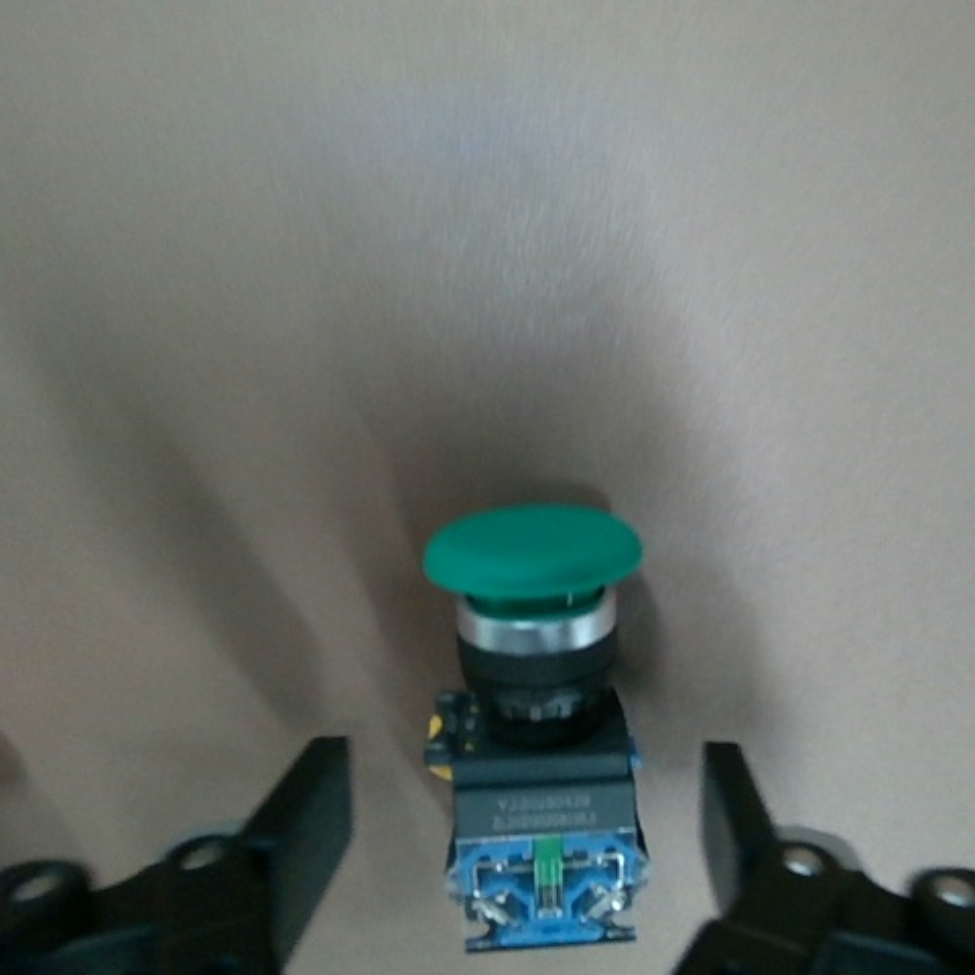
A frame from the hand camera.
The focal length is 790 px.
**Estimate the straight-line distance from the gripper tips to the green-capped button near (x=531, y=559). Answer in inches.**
2.3 inches

